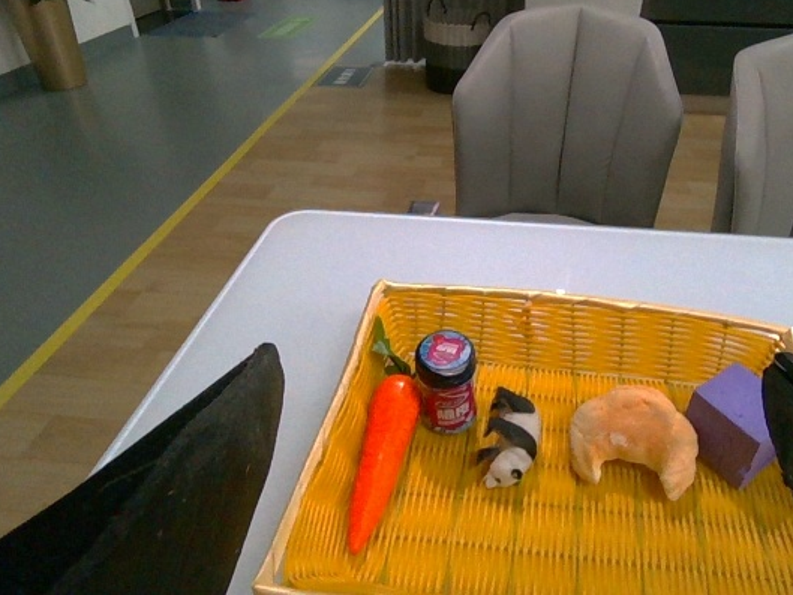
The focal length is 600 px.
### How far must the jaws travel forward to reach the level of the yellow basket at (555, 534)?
18.3 cm

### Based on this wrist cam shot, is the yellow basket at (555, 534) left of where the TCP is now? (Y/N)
N

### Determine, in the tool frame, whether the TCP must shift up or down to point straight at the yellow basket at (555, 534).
down

